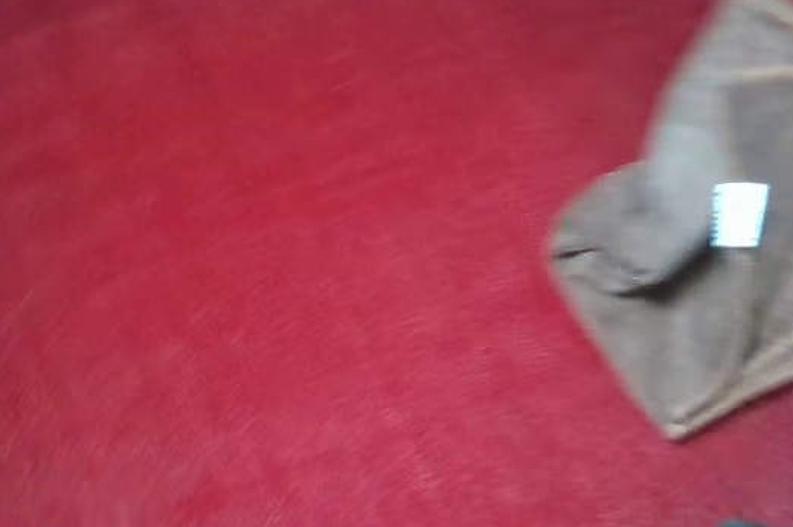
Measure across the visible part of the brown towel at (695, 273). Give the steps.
Actual size ~ 17.0 cm
Opposite edges: (695, 44), (695, 430)
Apparent size = 430 - 44 = 386 px
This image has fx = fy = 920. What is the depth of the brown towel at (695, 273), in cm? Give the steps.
Depth = focal length * actual size / apparent size = 920 * 17.0 / 386 = 40.5 cm
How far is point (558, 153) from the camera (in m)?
0.435
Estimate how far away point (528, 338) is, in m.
0.411
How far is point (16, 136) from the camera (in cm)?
46.2
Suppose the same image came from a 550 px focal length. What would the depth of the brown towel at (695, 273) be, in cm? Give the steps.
Depth = focal length * actual size / apparent size = 550 * 17.0 / 386 = 24.2 cm
